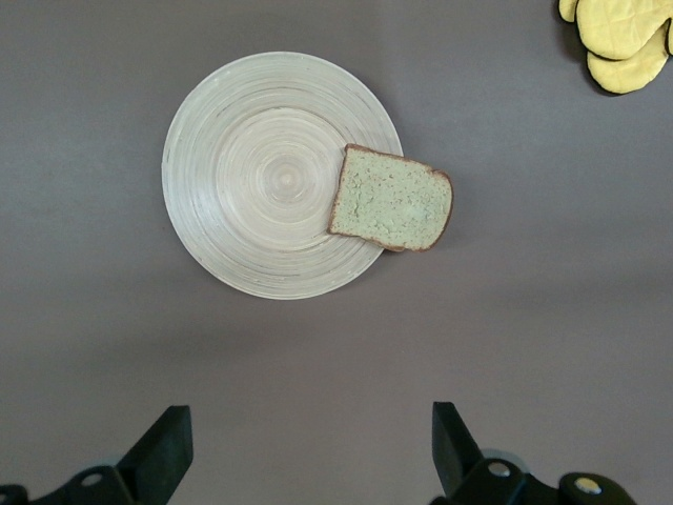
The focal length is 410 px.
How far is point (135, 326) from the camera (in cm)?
56.9
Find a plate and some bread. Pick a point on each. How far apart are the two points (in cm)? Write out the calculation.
Plate: at (260, 134), depth ≈ 52.5 cm
Bread: at (393, 202), depth ≈ 49.5 cm
Gap in the image plane ≈ 19.2 cm
Depth gap = 52.5 - 49.5 = 3.0 cm
Distance = sqrt(gap in the image plane^2 + depth gap^2) = sqrt(19.2^2 + 3.0^2) = 19.4 cm
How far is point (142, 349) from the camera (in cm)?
57.5
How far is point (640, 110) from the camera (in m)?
0.538
